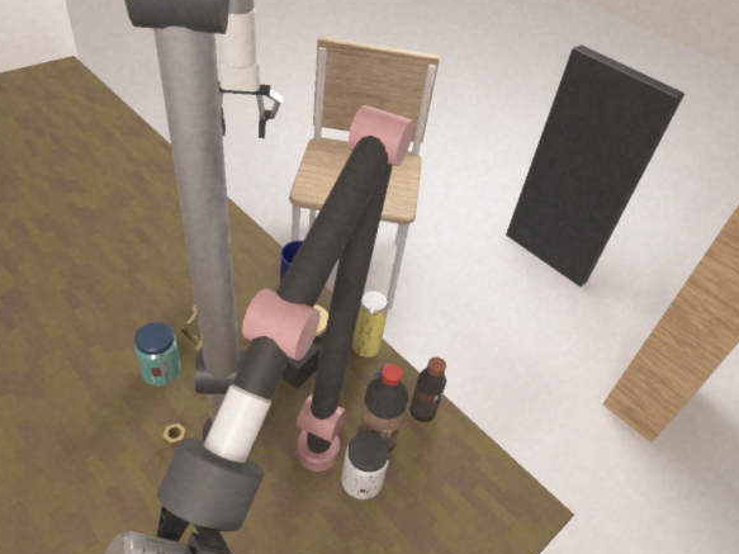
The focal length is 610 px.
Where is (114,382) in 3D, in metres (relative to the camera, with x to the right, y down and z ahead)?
(-0.446, 0.184, 1.058)

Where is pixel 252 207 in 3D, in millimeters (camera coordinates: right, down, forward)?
(-524, -313, 2726)

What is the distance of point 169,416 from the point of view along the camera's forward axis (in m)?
1.024

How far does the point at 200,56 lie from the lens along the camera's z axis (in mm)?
494

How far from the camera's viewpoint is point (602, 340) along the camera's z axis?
7.855 feet

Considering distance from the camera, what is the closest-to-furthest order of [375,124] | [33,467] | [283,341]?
[283,341], [375,124], [33,467]

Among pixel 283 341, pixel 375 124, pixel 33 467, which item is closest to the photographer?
pixel 283 341

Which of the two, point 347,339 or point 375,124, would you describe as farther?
point 347,339

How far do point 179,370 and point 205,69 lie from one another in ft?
2.272

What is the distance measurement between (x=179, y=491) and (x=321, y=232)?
0.272 meters

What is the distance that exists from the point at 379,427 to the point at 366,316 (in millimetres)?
206

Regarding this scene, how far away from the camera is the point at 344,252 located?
751 mm

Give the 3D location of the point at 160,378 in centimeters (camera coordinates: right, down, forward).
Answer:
(-36.0, 17.5, 104.2)

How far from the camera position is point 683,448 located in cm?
208.6

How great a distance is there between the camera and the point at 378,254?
2600mm

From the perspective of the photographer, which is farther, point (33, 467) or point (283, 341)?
point (33, 467)

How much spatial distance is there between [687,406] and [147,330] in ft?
6.446

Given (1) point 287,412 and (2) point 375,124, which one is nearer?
(2) point 375,124

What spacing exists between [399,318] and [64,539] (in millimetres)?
1602

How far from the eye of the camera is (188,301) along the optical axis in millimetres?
1208

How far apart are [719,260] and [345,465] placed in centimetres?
124.4

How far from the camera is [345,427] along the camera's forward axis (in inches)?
41.24

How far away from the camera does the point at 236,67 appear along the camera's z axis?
34.12 inches
